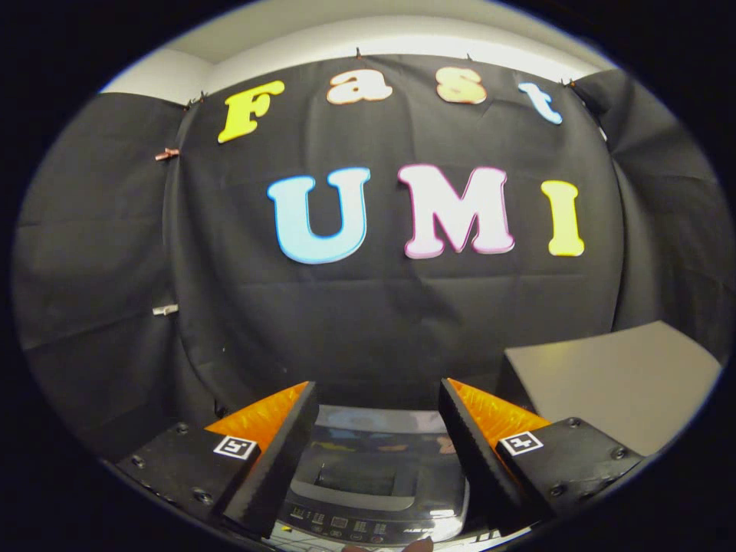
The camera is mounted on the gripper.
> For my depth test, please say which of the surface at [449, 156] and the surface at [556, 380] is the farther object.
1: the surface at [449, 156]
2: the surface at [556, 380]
1
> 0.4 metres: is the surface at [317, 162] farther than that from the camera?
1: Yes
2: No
1
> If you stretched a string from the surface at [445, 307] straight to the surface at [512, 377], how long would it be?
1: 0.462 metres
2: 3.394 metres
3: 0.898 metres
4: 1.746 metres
1
